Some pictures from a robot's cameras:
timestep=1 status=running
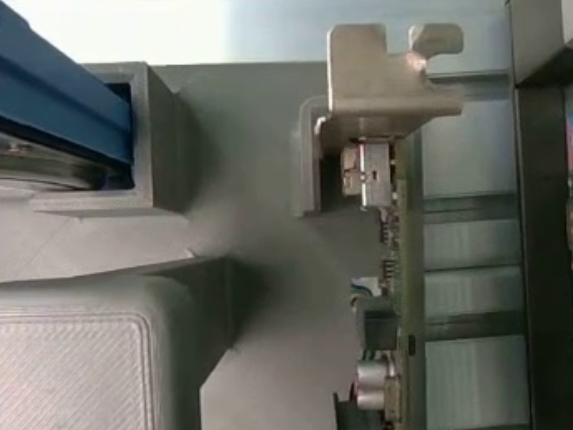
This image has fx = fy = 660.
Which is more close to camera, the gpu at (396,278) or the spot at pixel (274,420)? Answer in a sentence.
Of the gpu at (396,278) and the spot at pixel (274,420), the shallower in depth is the gpu at (396,278).

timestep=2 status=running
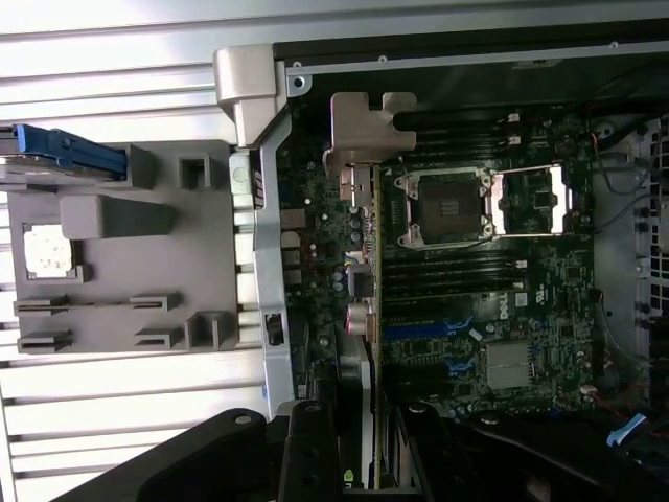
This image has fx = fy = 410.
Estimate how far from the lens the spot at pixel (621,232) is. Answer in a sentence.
The depth of the spot at pixel (621,232) is 41.5 centimeters.

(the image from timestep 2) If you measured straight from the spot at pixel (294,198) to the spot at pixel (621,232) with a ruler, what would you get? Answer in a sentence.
A string stretched from the spot at pixel (294,198) to the spot at pixel (621,232) would measure 33.3 centimeters.

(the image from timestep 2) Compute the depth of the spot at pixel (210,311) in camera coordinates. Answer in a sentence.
The distance from the camera to the spot at pixel (210,311) comes out to 41.3 centimeters.

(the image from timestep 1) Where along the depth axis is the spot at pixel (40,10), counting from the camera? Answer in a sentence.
From where the picture was taken, the spot at pixel (40,10) is about 22.6 centimeters away.

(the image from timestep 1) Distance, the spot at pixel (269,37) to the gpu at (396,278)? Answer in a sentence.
As the crow flies, the spot at pixel (269,37) to the gpu at (396,278) is 10.6 centimeters.

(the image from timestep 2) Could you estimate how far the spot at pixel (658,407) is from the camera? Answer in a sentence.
The picture puts the spot at pixel (658,407) at a depth of 36.5 centimeters.

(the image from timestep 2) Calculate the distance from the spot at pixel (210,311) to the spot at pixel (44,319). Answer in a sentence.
The distance separating the spot at pixel (210,311) and the spot at pixel (44,319) is roughly 16.6 centimeters.

